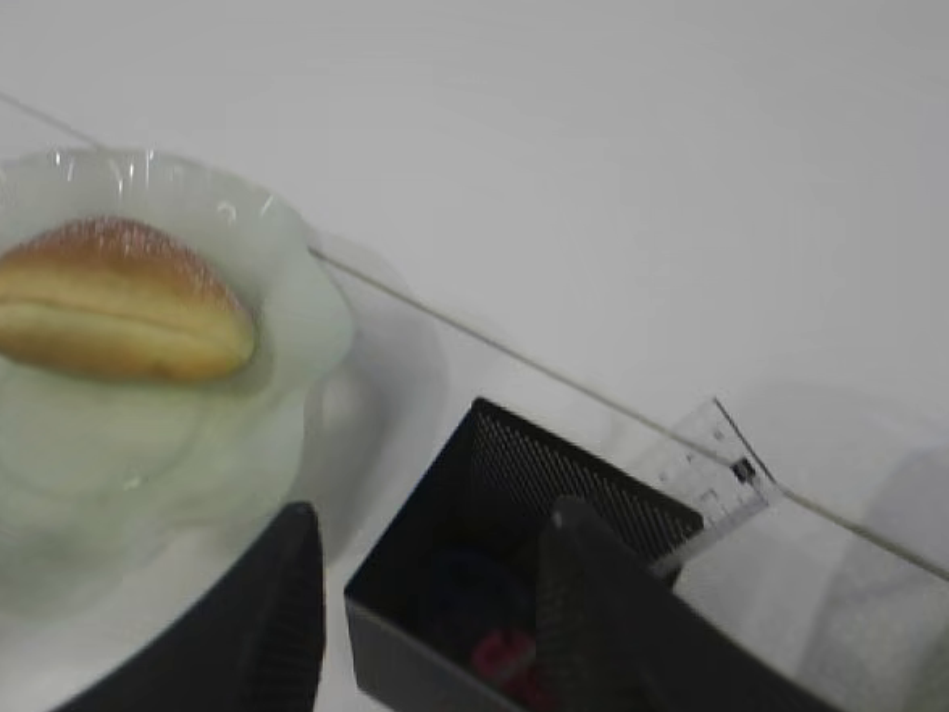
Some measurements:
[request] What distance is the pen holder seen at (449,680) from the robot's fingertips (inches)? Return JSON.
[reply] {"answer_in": 4.0}
